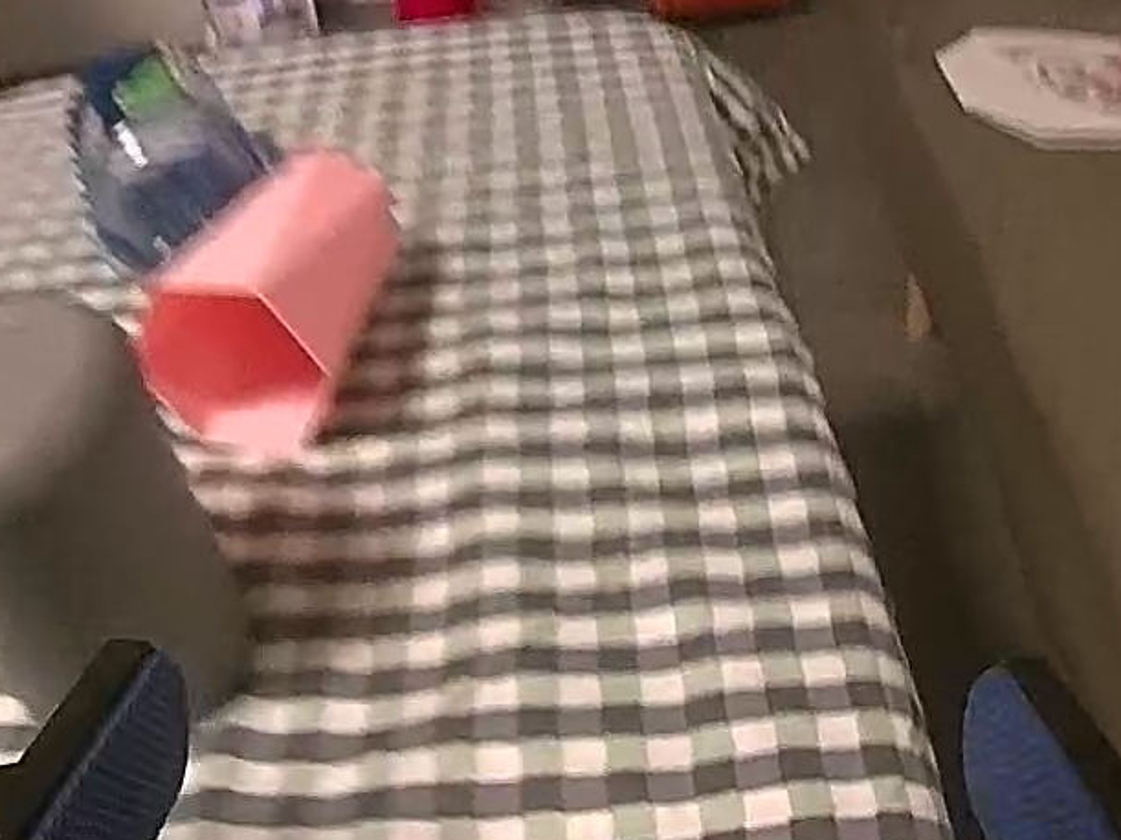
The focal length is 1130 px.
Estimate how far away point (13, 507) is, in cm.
20.9
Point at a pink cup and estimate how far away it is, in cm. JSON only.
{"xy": [250, 316], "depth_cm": 34.3}
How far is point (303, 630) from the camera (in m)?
0.293
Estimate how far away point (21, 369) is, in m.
0.222
